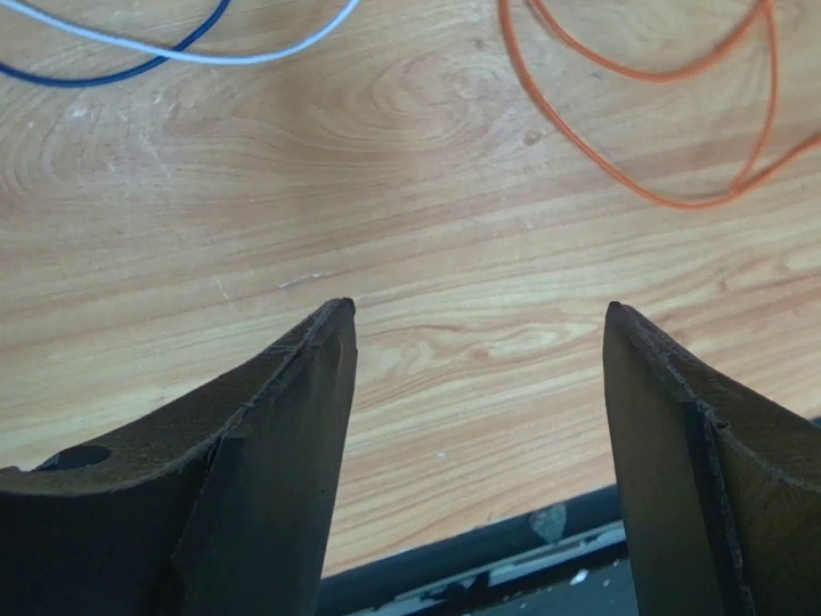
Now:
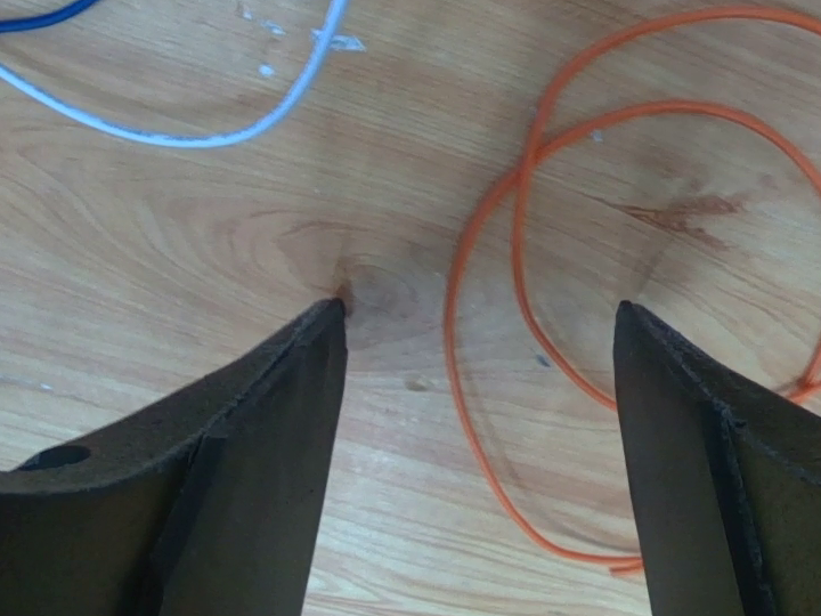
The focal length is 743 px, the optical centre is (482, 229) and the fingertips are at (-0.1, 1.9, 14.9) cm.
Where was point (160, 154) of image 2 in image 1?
[308, 67]
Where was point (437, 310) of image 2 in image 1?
[514, 78]
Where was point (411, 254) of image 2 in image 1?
[480, 48]
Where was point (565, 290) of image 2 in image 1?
[580, 18]
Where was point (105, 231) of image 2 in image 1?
[301, 139]
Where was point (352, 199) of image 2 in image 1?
[427, 31]
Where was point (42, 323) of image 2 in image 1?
[295, 228]
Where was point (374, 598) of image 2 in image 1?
[595, 326]
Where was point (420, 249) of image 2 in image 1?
[483, 41]
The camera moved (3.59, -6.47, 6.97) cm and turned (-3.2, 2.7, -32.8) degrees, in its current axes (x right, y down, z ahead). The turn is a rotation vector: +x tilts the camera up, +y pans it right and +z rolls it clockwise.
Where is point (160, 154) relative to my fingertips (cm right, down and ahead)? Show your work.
Match in image 1: (308, 67)
Lens distortion: small
Without the rotation = (308, 67) rotated by (3.2, -2.7, 32.8) degrees = (400, -57)
Parallax in x = 400 - 160 = 240 px
Pixels from centre = 400 - 482 = -82 px
Depth = (focal length * move right - pixels from centre * move ahead) / parallax = (743 * 3.59 - (-82) * 6.97) / 240 = (2667.37 - (-571.54)) / 240 = 3238.91 / 240 = 13.5 cm
Right of the camera = (x - centre x) * depth / focal length = (160 - 482) * 13.5 / 743 = -5.9 cm
Down from the camera = (y - centre y) * depth / focal length = (154 - 229) * 13.5 / 743 = -1.4 cm
Offset = (right, down, depth) - fingertips = (-5.9, -1.4, 13.5) - (-0.1, 1.9, 14.9) = (-5.8, -3.3, -1.4) cm
Between the fingers? no
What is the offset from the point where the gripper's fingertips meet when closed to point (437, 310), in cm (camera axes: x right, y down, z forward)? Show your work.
Match in image 1: (514, 78)
Lens distortion: small
Without the rotation = (514, 78) rotated by (3.2, -2.7, 32.8) degrees = (570, 69)
Parallax in y = 69 - 310 = -241 px
Pixels from centre = 69 - 229 = -160 px
Depth = (focal length * move down - pixels from centre * move ahead) / parallax = (743 * (-6.47) - (-160) * 6.97) / (-241) = (-4807.21 - (-1115.2)) / (-241) = -3692.01 / (-241) = 15.3 cm
Right of the camera = (x - centre x) * depth / focal length = (437 - 482) * 15.3 / 743 = -0.9 cm
Down from the camera = (y - centre y) * depth / focal length = (310 - 229) * 15.3 / 743 = 1.7 cm
Offset = (right, down, depth) - fingertips = (-0.9, 1.7, 15.3) - (-0.1, 1.9, 14.9) = (-0.8, -0.2, 0.4) cm
Between the fingers? yes
